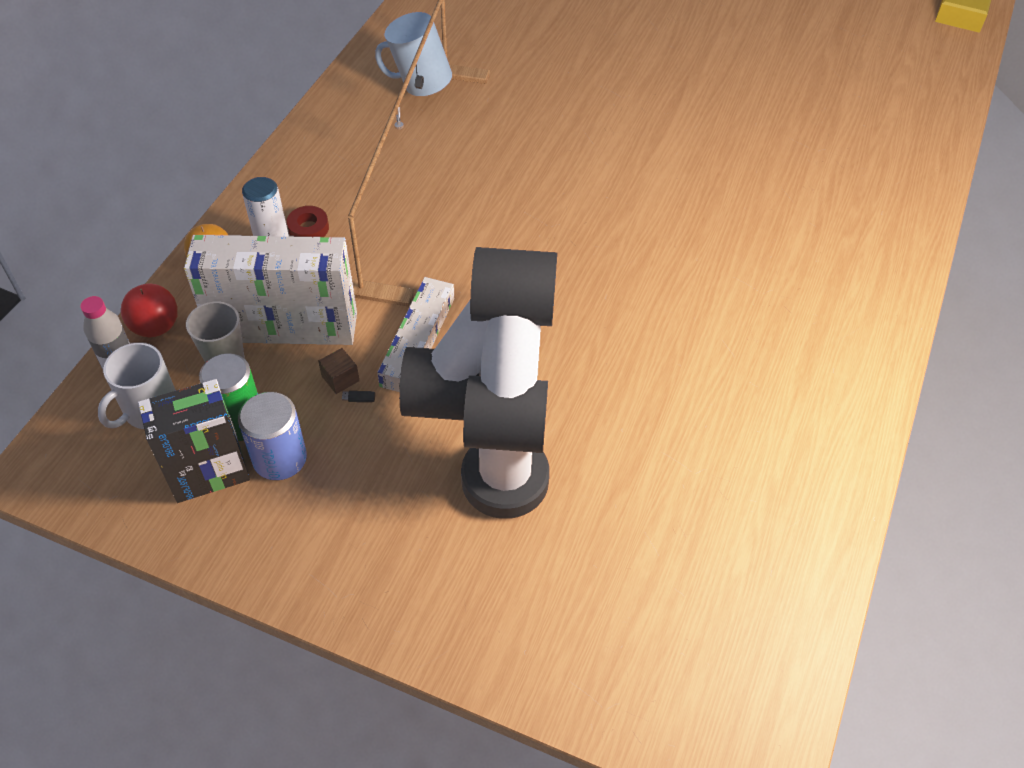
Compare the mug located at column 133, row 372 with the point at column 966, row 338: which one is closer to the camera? The mug located at column 133, row 372
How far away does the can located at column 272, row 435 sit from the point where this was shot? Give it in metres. Approx. 1.36 m
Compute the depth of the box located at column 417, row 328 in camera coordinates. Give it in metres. Approx. 1.56 m
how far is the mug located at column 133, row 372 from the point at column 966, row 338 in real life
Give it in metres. Approx. 2.16 m
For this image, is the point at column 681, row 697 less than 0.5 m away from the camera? Nope
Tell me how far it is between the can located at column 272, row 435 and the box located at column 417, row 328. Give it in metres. Approx. 0.30 m
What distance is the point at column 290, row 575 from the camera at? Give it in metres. Approx. 1.36 m
